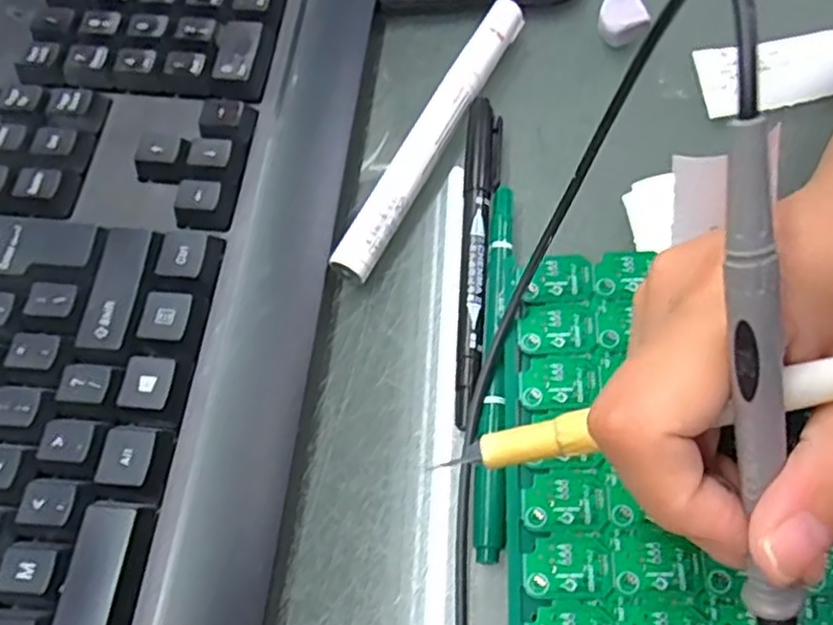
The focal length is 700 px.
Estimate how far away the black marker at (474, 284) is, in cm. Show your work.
Edges: (487, 99), (460, 429)
Real size across the view ≈ 12.3 cm
Apparent size = √((487 − 460)² + (429 − 99)²) = 331 px
Depth = focal length × real size ÷ apparent size = 700 × 12.3 ÷ 331 = 26.0 cm
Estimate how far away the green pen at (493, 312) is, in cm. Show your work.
Edges: (507, 188), (486, 565)
Real size across the view ≈ 13.0 cm
Apparent size = √((507 − 486)² + (565 − 188)²) = 378 px
Depth = focal length × real size ÷ apparent size = 700 × 13.0 ÷ 378 = 24.1 cm
